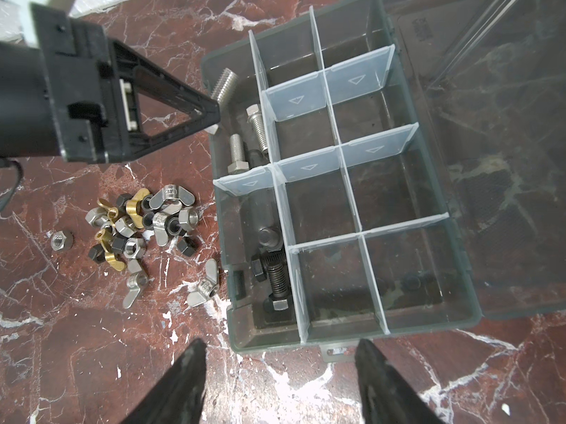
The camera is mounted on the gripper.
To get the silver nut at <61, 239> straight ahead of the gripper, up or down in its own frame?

Down

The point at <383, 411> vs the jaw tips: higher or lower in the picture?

Lower

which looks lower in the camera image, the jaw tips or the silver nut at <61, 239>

The jaw tips

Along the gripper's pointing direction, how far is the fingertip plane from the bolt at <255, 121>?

0.23 meters

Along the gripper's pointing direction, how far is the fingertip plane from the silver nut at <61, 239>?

0.22 meters

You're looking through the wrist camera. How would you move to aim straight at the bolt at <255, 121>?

Left by 0.03 meters, then up by 0.05 meters

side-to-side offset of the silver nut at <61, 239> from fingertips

Left by 0.31 meters

